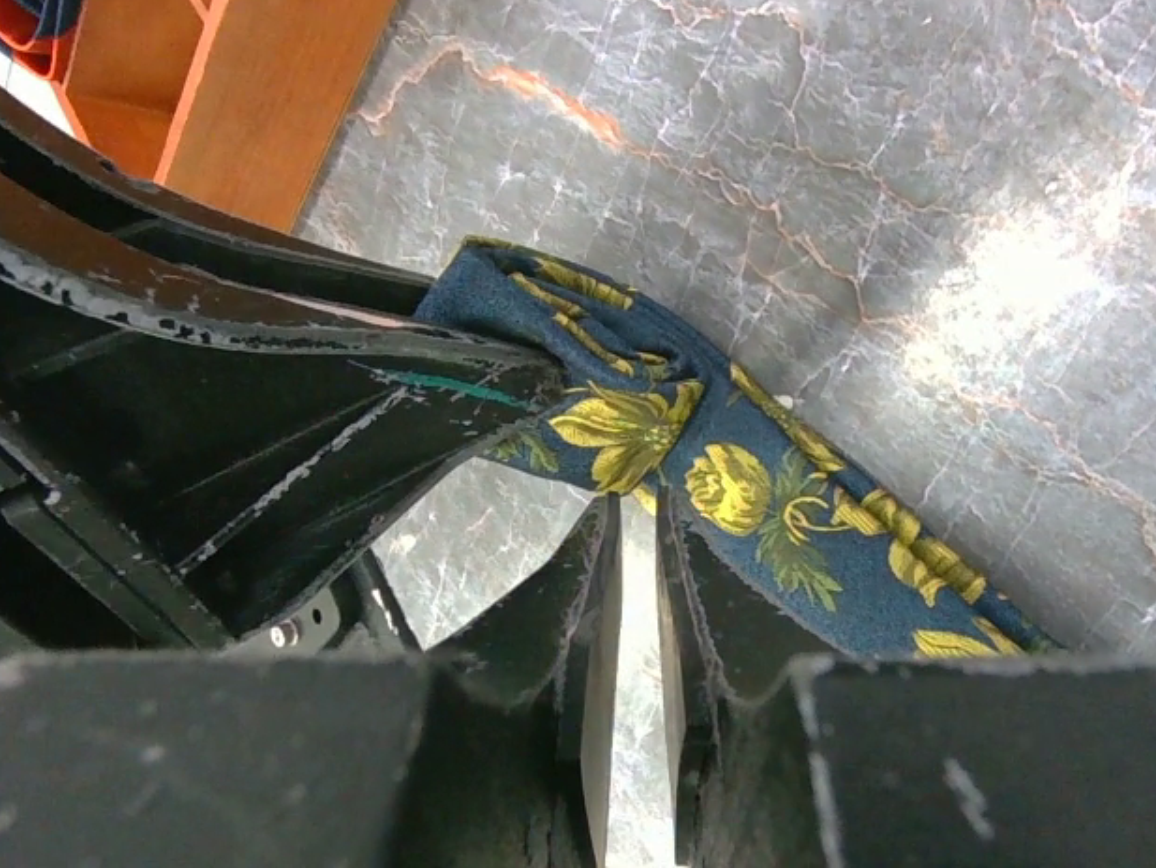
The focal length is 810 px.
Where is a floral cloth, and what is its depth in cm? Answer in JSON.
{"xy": [669, 419], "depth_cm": 17.9}
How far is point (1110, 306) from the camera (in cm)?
14.3
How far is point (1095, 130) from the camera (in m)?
0.14
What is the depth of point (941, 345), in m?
0.16
